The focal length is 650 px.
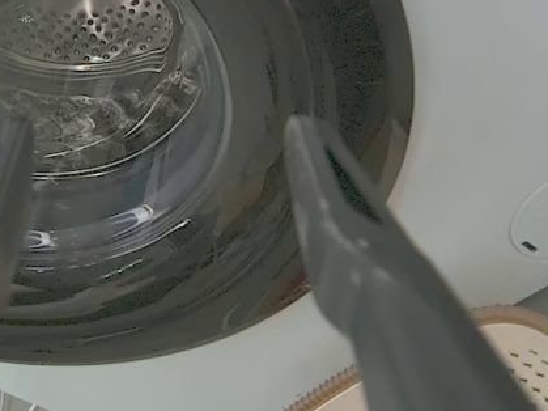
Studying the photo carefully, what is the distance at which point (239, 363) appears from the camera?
627mm

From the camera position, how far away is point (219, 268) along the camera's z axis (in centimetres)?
48.7

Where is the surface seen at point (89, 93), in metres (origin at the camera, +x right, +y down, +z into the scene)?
(-0.133, -0.080, 0.452)

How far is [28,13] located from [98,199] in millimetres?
160

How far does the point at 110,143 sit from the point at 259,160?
127 millimetres

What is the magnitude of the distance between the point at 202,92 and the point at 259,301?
0.168 m

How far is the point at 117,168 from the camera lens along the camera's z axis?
1.609ft

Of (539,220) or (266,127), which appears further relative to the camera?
(539,220)

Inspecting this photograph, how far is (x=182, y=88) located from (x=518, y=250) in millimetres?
303

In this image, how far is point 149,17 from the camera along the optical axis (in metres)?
0.410

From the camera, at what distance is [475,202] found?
1.697 ft

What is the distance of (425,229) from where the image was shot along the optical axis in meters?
0.530

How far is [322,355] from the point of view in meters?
0.635

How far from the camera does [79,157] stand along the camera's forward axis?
48.6cm

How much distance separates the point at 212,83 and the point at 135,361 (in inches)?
12.11

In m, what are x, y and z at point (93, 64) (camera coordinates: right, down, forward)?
(-0.126, -0.098, 0.437)

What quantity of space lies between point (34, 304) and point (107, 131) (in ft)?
0.507

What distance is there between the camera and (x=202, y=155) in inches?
17.84

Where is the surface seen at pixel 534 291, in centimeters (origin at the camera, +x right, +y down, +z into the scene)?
(21.3, 6.8, 60.7)
